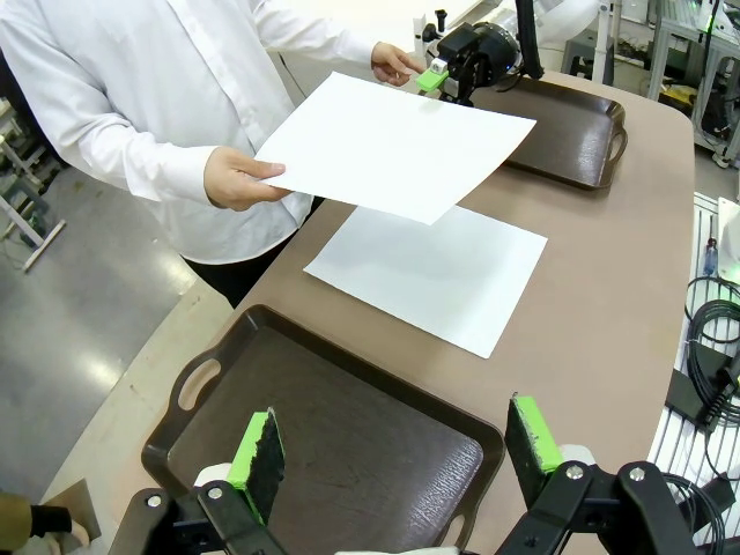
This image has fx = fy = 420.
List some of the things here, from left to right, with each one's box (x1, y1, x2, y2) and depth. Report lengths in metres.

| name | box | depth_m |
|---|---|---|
| brown serving tray | [142, 306, 505, 555] | 0.450 |
| brown serving tray | [472, 79, 628, 190] | 0.687 |

